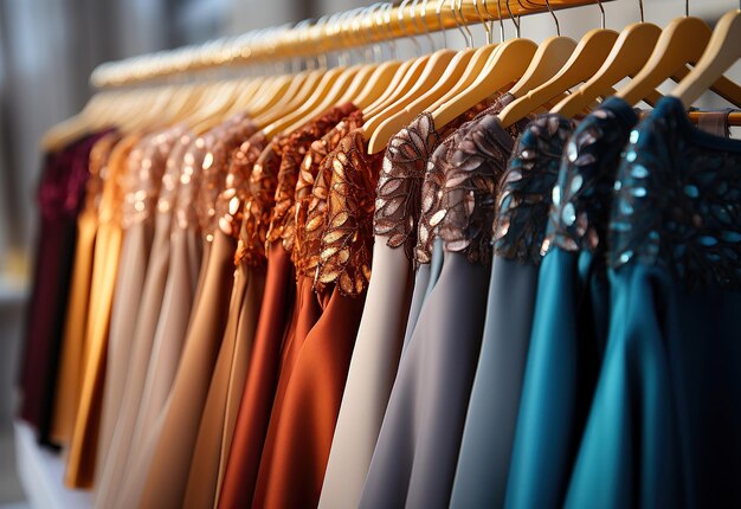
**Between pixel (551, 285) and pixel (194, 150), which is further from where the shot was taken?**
Pixel (194, 150).

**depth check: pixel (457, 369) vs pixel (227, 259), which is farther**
Pixel (227, 259).

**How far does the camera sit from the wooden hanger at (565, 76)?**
1.90 meters.

